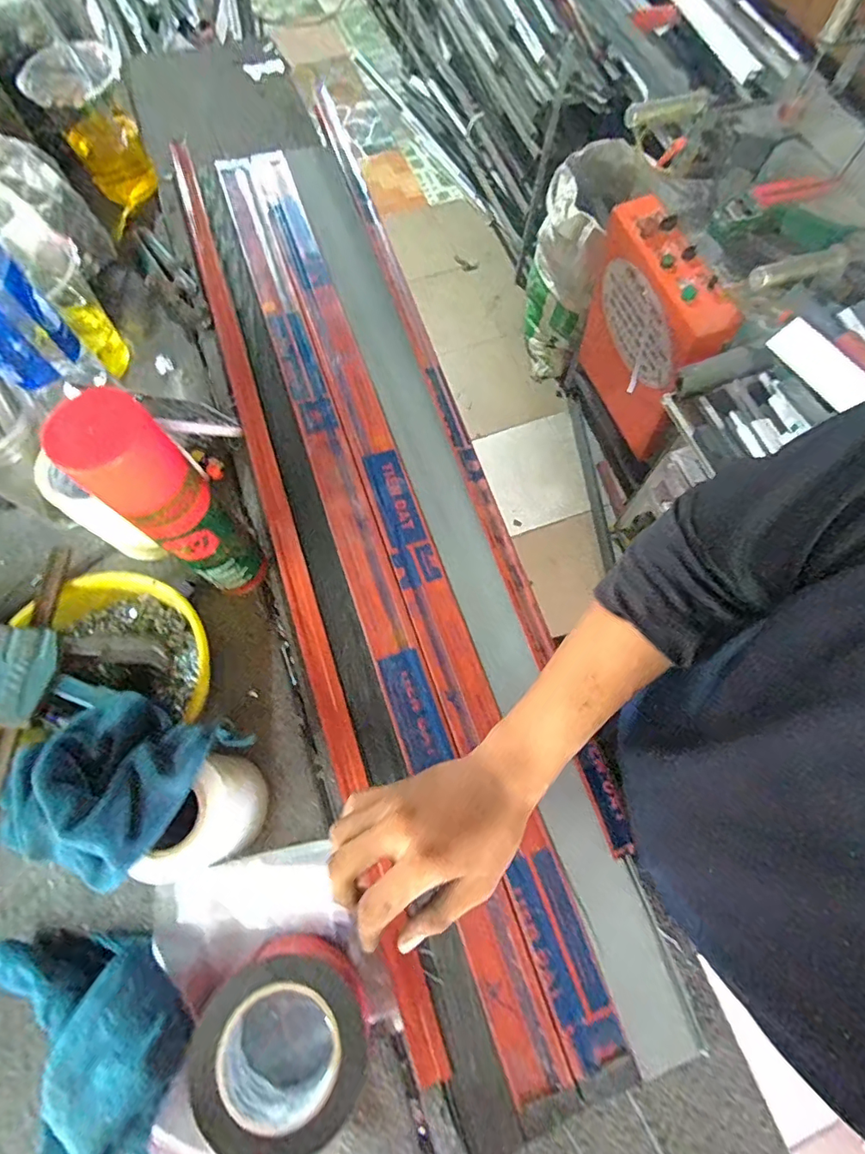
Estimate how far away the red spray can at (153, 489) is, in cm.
42.4
